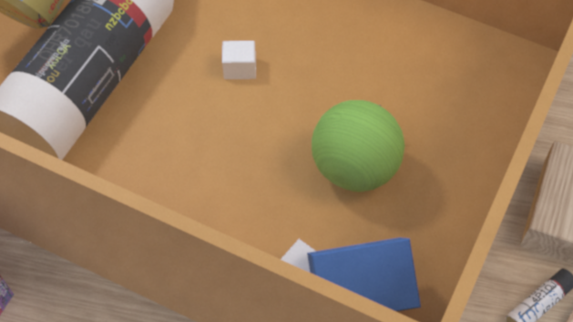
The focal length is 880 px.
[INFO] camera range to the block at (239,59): 79.5 centimetres
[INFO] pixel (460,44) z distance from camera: 83.8 centimetres
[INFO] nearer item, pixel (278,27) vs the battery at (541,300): the battery at (541,300)
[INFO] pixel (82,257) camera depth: 70.1 centimetres
